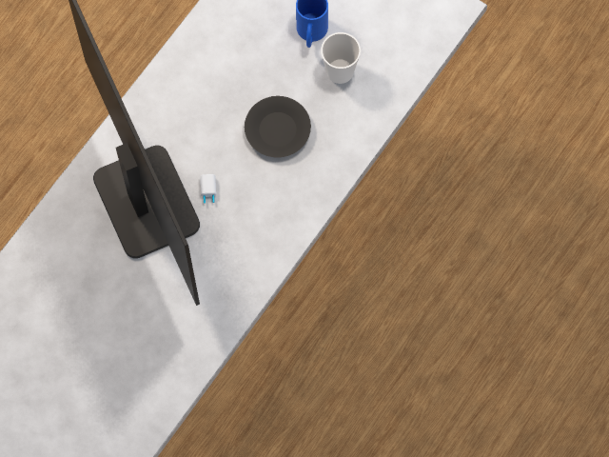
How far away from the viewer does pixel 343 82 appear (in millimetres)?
4245

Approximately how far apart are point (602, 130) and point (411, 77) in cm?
109.5

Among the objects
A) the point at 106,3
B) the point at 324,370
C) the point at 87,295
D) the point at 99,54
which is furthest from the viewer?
the point at 106,3

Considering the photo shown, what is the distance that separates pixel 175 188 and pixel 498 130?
4.301ft

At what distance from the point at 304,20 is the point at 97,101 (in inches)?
46.59

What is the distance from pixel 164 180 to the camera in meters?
4.168

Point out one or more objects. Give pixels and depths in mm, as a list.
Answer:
- plug [207, 187]: 4150 mm
- cup [340, 56]: 4255 mm

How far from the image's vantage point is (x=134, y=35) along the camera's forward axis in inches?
208.53

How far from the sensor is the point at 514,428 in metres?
4.925

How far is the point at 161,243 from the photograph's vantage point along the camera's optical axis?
4121 mm

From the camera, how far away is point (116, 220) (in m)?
4.139

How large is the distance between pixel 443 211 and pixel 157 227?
3.926 feet

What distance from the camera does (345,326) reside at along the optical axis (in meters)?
5.018

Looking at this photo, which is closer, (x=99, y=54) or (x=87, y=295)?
(x=99, y=54)

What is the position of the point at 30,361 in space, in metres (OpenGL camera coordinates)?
(-0.565, -0.274, -4.047)

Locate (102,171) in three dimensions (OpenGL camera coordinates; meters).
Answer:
(-0.431, 0.121, -4.176)

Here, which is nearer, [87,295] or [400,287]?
[87,295]

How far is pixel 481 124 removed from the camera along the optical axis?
520.3cm
